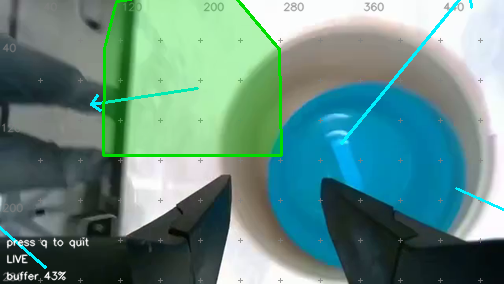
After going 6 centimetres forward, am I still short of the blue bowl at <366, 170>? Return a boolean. true
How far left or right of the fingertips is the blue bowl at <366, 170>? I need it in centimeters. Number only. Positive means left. -7.9
